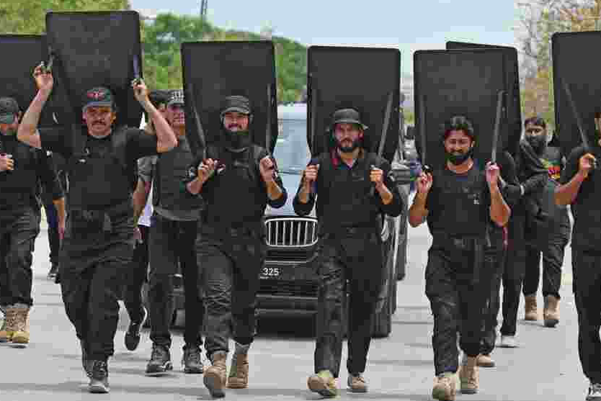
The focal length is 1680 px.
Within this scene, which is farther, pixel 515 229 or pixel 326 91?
pixel 515 229

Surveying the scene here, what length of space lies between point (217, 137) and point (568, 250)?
1557 cm

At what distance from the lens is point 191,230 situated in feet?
38.4

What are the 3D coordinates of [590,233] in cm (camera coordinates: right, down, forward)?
(182, 21, 1056)

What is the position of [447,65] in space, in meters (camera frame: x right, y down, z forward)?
(1.00, -0.92, 11.42)

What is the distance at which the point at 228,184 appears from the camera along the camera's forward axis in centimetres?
1090

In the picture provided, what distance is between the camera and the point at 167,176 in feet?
38.6

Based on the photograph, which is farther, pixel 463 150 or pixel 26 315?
pixel 26 315

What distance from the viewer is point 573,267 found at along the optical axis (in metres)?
10.7

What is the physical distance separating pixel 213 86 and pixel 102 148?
1026mm

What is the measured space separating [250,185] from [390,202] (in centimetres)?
91

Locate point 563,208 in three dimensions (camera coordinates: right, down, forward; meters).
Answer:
(2.45, 0.07, 15.73)

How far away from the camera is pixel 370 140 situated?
448 inches

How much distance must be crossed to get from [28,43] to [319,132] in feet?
9.04

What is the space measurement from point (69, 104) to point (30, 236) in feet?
7.23

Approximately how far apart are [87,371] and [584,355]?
10.4 ft

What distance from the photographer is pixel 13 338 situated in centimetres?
1300

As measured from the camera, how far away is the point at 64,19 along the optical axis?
37.0ft

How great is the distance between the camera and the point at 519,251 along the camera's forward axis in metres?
14.1

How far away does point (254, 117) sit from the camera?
11412mm
